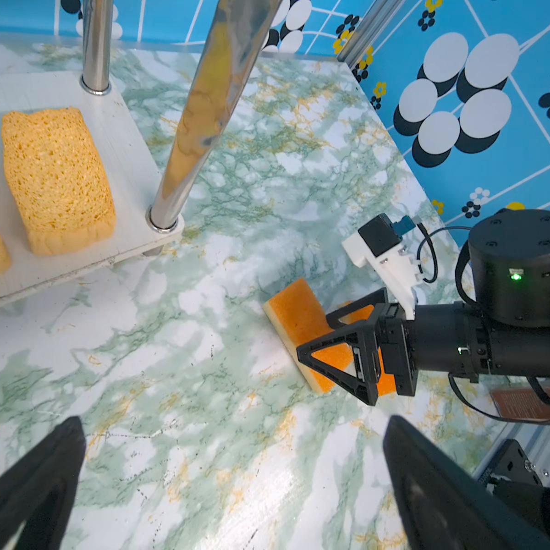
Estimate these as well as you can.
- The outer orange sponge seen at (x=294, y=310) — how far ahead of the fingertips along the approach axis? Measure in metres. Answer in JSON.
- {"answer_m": 0.243}
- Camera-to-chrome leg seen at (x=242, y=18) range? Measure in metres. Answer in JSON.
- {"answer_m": 0.144}
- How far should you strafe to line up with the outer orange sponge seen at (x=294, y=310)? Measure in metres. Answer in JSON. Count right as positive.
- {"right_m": 0.078}
